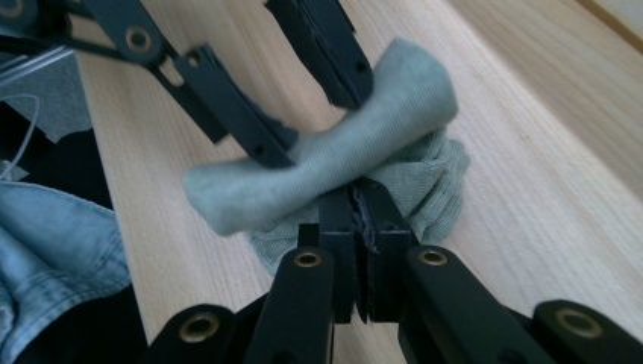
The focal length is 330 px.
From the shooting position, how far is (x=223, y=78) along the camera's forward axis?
0.078m

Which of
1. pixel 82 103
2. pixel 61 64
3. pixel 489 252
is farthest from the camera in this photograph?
pixel 61 64

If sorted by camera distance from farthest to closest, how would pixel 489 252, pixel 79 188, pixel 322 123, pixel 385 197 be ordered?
pixel 79 188 → pixel 322 123 → pixel 489 252 → pixel 385 197

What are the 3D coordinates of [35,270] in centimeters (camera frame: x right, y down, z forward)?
(-16.2, 5.0, 18.5)

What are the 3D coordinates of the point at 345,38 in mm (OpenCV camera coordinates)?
(6, -37, 85)

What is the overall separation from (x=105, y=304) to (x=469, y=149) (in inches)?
8.30

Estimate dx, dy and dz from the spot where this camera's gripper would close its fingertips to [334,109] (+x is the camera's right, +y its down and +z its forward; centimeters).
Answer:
(-0.3, -3.7, 2.9)

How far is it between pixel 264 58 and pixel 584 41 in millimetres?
137

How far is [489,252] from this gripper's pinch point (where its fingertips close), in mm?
52

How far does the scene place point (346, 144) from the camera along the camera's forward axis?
0.253ft

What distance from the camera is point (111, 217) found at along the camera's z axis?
0.770 feet

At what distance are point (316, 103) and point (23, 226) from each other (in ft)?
0.745

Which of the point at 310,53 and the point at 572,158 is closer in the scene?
the point at 310,53

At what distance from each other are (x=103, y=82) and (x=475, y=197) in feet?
0.596

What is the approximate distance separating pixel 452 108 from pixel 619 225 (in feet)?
0.270

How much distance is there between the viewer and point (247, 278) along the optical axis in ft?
0.400

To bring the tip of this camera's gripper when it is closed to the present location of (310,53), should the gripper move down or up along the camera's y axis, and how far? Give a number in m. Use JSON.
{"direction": "up", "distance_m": 0.044}

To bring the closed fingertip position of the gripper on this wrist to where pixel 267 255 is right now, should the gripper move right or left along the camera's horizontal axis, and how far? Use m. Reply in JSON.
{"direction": "left", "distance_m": 0.026}

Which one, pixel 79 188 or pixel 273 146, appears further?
pixel 79 188

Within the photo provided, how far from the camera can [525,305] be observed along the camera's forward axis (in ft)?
0.347

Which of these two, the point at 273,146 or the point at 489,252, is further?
the point at 489,252

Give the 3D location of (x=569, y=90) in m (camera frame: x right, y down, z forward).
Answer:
(0.098, -0.036, 0.129)

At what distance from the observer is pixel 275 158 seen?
0.262 feet

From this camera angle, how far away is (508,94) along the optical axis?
0.432ft

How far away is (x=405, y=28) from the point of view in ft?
0.492

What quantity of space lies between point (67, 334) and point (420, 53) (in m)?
0.212

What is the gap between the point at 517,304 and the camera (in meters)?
0.106
